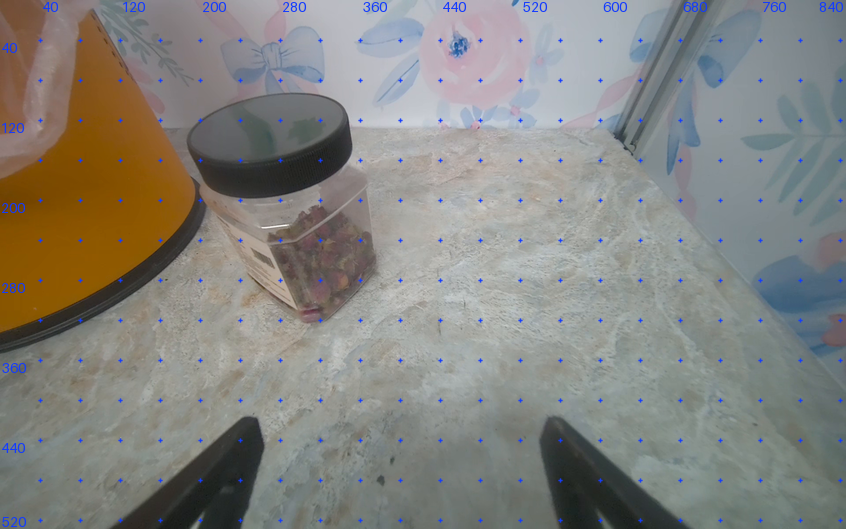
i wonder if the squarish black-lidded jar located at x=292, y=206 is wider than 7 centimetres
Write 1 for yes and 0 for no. 1
